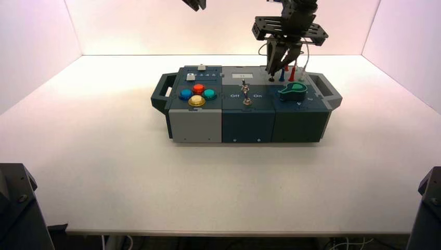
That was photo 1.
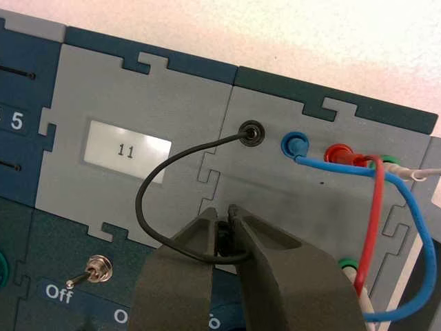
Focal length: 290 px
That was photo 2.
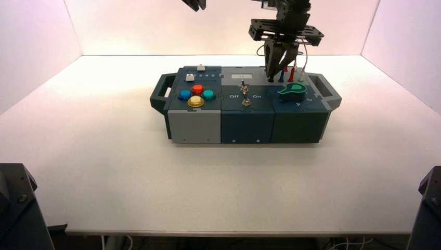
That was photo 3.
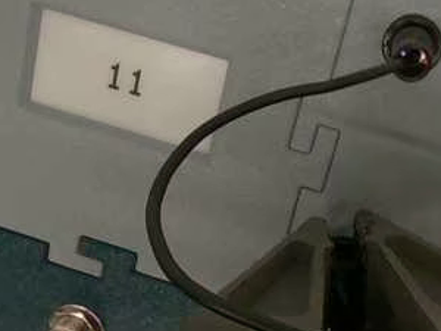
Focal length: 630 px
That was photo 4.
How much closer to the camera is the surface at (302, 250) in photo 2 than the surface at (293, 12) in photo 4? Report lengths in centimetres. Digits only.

5.3

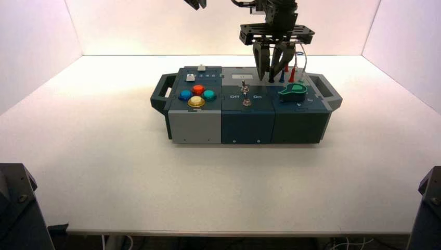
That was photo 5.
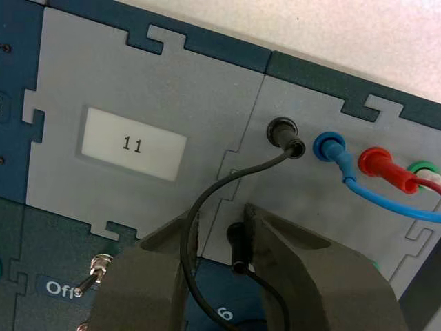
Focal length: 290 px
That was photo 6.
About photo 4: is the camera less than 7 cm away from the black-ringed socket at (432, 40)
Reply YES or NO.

NO

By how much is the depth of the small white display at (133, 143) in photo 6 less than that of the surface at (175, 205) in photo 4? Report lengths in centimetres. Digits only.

2.6

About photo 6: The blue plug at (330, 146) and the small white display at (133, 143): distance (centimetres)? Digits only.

9.1

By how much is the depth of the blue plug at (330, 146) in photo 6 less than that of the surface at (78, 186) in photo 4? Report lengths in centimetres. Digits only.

4.4

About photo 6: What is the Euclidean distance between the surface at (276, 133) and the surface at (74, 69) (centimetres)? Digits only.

9.6

